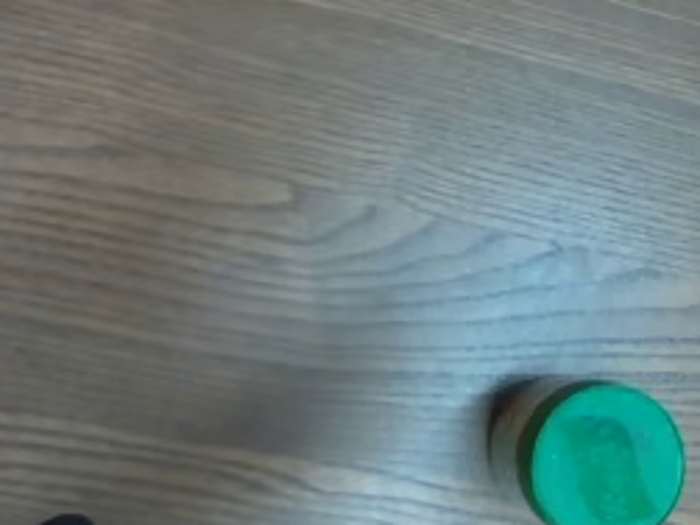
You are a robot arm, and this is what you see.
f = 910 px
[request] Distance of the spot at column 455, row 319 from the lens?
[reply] 17.4 inches
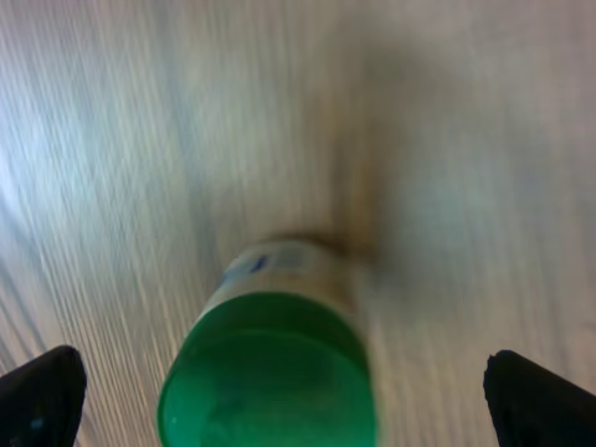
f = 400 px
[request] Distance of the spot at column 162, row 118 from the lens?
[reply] 7.1 inches
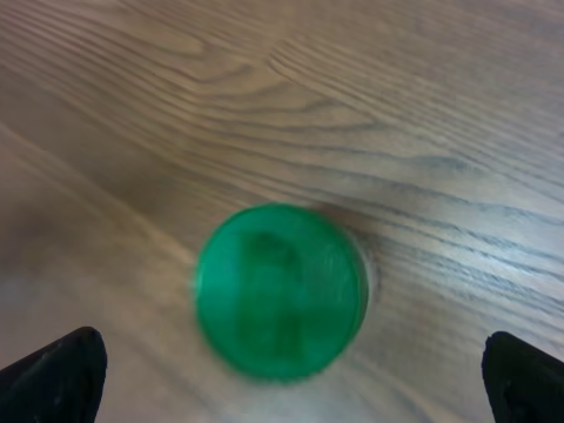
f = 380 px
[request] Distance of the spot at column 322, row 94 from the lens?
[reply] 9.3 inches
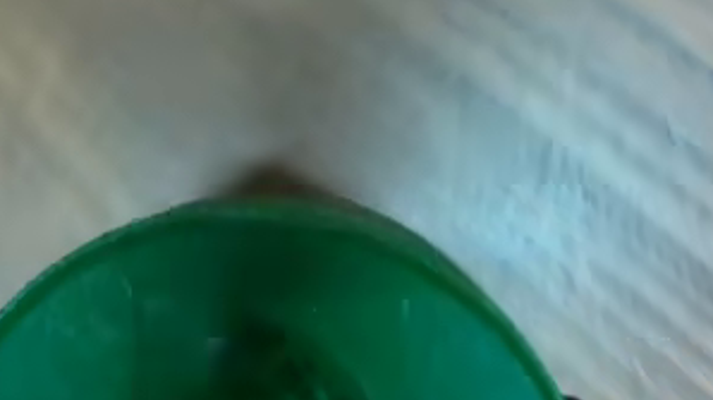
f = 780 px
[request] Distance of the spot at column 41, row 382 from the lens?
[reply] 2.7 inches
